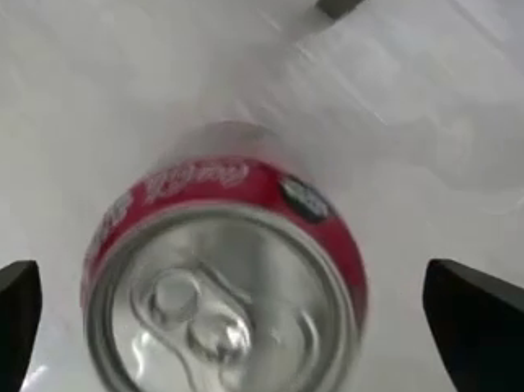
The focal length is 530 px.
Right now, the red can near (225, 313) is 0.3 inches from the gripper tips.
